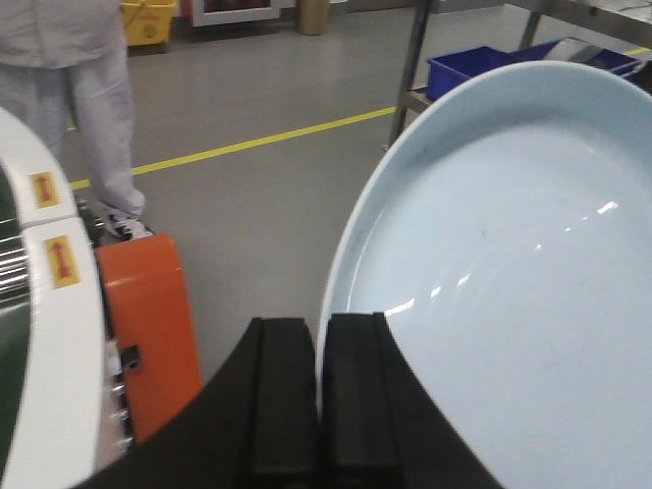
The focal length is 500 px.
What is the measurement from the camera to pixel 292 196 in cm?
209.4

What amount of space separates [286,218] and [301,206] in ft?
0.332

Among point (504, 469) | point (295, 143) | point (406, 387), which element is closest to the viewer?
point (406, 387)

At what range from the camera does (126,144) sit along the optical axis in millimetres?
1577

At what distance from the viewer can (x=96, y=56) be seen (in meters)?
1.302

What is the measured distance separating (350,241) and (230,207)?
6.237ft

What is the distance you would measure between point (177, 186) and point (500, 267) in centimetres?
203.1

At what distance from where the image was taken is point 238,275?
5.627ft

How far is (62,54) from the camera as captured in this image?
1.229m

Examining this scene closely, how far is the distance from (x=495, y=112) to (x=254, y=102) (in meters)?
2.723

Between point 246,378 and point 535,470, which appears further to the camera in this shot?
point 535,470

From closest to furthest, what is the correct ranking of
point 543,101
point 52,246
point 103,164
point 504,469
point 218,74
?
1. point 504,469
2. point 543,101
3. point 52,246
4. point 103,164
5. point 218,74

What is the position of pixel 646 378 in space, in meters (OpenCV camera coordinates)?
(0.115, 0.054, 0.174)

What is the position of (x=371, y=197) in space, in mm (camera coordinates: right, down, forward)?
(16, -7, 138)

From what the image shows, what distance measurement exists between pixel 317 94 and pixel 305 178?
93.2cm

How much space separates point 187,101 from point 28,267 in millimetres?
2305

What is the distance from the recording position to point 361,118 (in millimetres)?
2736

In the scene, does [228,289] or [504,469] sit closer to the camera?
[504,469]

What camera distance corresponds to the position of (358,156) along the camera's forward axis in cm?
240.5

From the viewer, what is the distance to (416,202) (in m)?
0.158

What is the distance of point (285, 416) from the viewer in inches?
3.43

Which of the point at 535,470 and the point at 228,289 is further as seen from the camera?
the point at 228,289

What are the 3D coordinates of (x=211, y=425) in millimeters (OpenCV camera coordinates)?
(-16, 32, 79)
